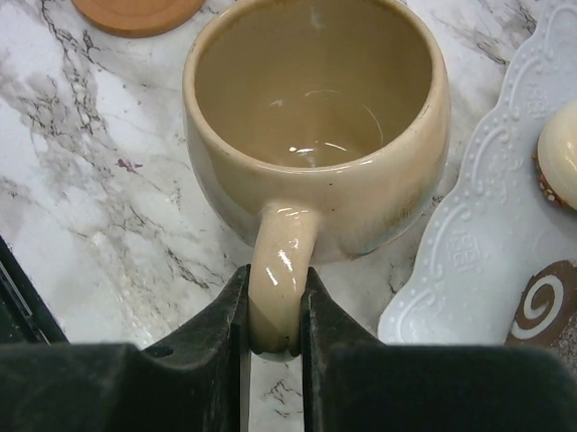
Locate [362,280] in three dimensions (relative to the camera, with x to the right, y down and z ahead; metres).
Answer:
(0.039, 0.034, 0.208)

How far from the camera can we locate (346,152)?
185mm

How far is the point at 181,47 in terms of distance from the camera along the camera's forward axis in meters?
0.24

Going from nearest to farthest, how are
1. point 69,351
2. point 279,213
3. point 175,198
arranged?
point 69,351, point 279,213, point 175,198

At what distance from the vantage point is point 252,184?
0.12 m

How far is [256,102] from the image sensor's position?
6.65 inches

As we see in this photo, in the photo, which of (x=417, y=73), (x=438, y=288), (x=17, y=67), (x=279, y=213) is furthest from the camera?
(x=17, y=67)

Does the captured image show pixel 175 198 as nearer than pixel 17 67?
Yes

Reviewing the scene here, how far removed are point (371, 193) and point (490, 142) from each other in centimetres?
13.2

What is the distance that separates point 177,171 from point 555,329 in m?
0.20

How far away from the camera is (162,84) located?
0.24 m

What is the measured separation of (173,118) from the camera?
0.23 metres

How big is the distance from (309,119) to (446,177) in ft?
0.31

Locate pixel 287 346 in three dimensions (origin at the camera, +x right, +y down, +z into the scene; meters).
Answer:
(0.000, 0.038, 0.113)

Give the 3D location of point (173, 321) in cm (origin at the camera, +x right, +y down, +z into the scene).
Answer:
(-5.9, 5.4, 20.2)

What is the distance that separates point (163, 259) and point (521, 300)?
189 mm

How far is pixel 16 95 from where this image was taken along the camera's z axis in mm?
236

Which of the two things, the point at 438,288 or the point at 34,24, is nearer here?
the point at 438,288

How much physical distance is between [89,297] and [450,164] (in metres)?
0.21

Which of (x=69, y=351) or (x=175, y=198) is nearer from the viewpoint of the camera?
(x=69, y=351)

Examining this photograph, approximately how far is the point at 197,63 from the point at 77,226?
0.13m

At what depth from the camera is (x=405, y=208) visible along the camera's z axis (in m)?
0.13

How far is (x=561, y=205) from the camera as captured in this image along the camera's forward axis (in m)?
0.21
